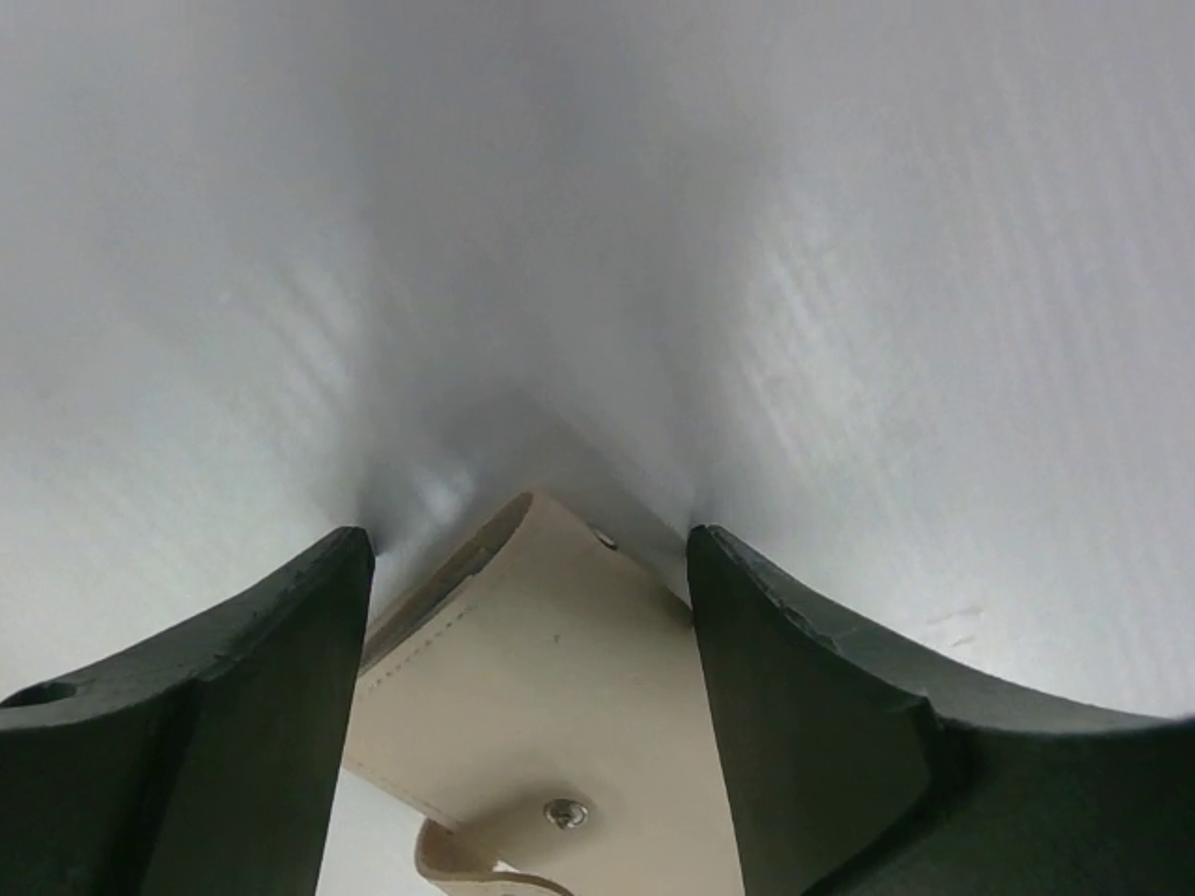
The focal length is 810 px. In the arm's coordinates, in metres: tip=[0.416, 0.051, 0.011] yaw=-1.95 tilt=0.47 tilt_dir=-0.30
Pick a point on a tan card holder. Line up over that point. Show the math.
Tan card holder: pixel (529, 717)
Going straight down, the gripper lands at: (525, 541)
Error right in the image ≈ 0.001 m
Error up in the image ≈ -0.040 m
Image right, in the arm's axes = (cos(yaw), sin(yaw)) = (cos(-1.95), sin(-1.95)) = (-0.370, -0.929)
Image up, in the arm's axes = (-sin(yaw), cos(yaw)) = (0.929, -0.370)
Move = error right × image right + error up × image up = 0.001 × (-0.370, -0.929) + (-0.040) × (0.929, -0.370) = (-0.038, 0.014) m
Target = tip + move = (0.416, 0.051) + (-0.038, 0.014) = (0.378, 0.065) m
Distance to move = √((-0.038)² + 0.014²) = 0.040 m
Lined up to begin with (within 0.02 m)? 0.040 ≥ 0.02, so no
